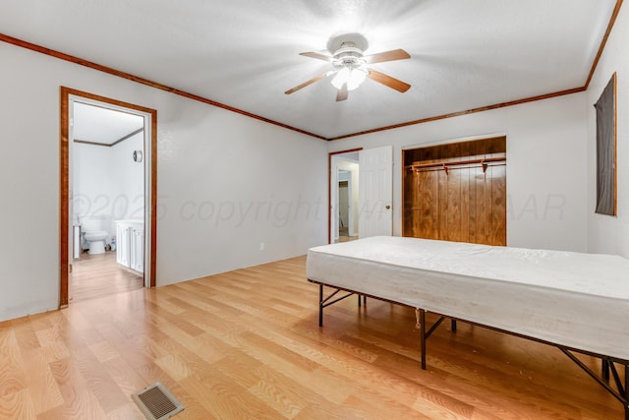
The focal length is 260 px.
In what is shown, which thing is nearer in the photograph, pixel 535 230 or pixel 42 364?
pixel 42 364

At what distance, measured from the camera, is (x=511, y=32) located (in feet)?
7.57

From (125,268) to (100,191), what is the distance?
131 inches

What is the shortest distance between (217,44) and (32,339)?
2.97 metres

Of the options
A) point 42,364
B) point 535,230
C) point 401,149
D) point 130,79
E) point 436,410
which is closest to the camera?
point 436,410

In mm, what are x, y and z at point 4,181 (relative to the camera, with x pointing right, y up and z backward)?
(-2875, 264, -2420)

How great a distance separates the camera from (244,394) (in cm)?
150

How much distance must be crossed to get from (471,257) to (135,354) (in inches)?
102

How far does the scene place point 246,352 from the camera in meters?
1.93

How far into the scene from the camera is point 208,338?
2.12 m

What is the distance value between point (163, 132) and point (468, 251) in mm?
3838

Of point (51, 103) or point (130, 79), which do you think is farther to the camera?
point (130, 79)

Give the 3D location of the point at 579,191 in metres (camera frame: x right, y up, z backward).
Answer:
(3.46, 0.24, -3.41)

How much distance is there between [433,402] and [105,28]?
3.73 meters

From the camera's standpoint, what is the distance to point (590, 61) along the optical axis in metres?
2.75

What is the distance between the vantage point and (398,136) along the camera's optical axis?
16.4 feet

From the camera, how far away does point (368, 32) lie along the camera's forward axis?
232cm

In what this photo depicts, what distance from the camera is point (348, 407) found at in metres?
1.40

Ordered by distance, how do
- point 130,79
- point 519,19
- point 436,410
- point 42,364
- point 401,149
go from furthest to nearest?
point 401,149 → point 130,79 → point 519,19 → point 42,364 → point 436,410

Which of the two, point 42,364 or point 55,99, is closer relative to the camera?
point 42,364

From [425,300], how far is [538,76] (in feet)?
10.6

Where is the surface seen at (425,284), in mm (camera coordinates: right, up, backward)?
(713, -482, -1683)

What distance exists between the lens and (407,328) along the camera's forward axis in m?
2.32
